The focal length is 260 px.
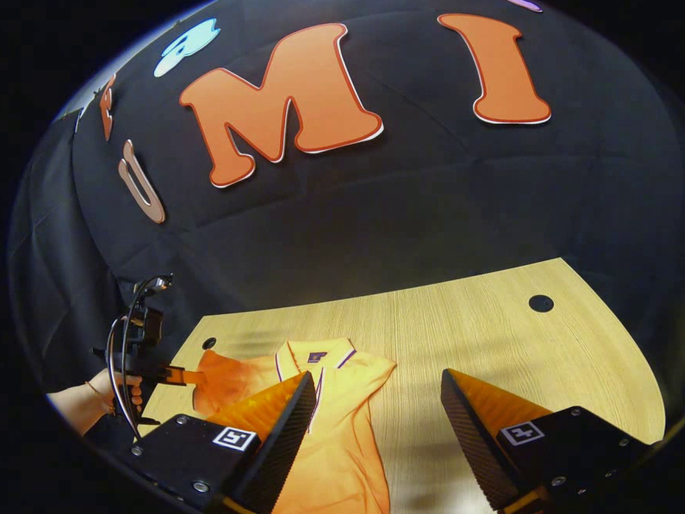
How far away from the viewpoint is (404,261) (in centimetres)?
52.3

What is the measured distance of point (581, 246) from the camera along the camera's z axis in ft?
1.333

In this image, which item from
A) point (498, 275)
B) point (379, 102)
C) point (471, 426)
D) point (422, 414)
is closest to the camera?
point (471, 426)

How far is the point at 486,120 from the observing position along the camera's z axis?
30.6 centimetres

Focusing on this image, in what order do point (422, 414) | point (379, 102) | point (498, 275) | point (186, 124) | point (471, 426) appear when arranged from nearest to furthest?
1. point (471, 426)
2. point (422, 414)
3. point (379, 102)
4. point (186, 124)
5. point (498, 275)

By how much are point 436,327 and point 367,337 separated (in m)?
0.138

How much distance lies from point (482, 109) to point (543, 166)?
0.171 metres

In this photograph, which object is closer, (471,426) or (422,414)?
(471,426)

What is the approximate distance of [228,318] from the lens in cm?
71.2

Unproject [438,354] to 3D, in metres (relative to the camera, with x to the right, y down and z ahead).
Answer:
(0.159, 0.186, 0.372)

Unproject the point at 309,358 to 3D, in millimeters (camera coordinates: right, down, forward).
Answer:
(-69, 227, 457)

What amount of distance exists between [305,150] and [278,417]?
42.1 centimetres

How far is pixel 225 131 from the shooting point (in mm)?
377

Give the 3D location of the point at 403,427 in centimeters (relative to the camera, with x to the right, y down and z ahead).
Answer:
(7.7, 26.8, 26.4)

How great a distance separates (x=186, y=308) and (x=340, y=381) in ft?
2.118

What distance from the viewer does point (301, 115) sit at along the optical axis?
35.2cm

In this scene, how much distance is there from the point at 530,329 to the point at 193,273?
829 millimetres

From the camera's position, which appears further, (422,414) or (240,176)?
(240,176)

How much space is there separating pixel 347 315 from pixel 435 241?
0.887 feet

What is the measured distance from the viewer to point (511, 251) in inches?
18.26

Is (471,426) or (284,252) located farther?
(284,252)

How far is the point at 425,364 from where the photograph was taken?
1.185 feet

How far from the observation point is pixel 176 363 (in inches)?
21.90
